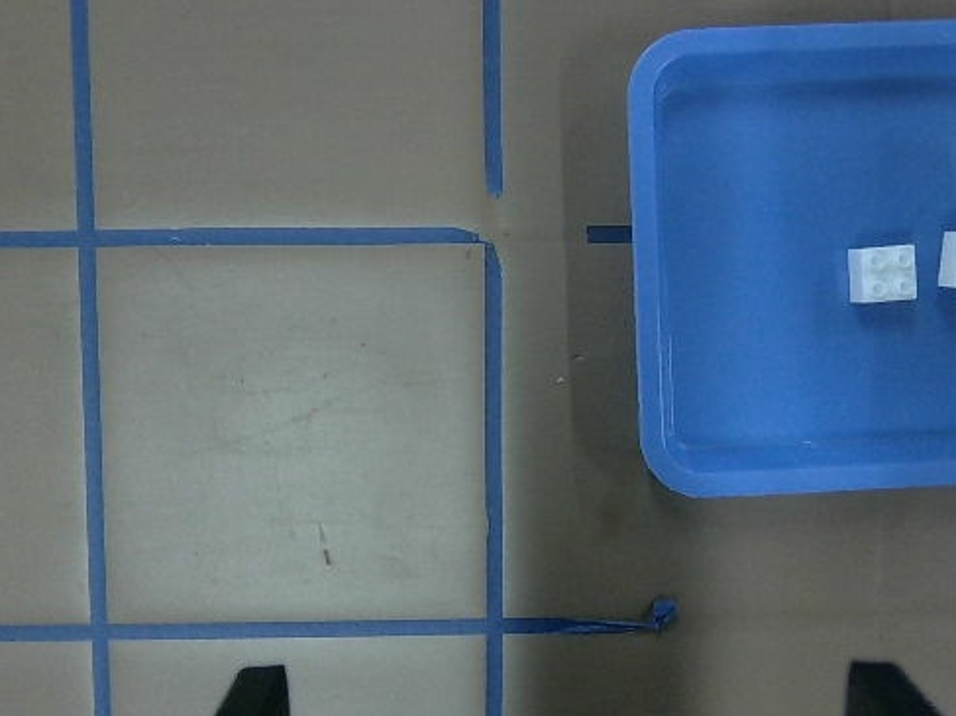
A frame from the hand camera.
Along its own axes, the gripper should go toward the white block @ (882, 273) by 0.21 m to the right and 0.06 m up.
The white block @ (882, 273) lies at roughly 0.53 m from the camera.
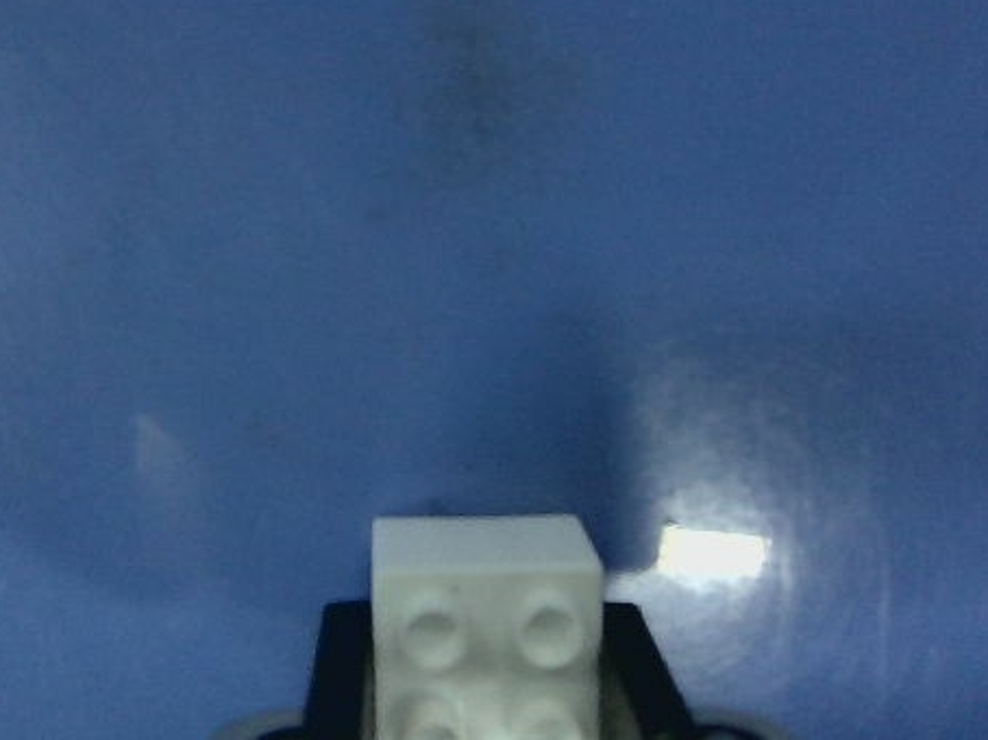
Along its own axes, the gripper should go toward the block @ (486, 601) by 0.00 m to the left and 0.02 m up.
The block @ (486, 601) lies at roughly 0.14 m from the camera.
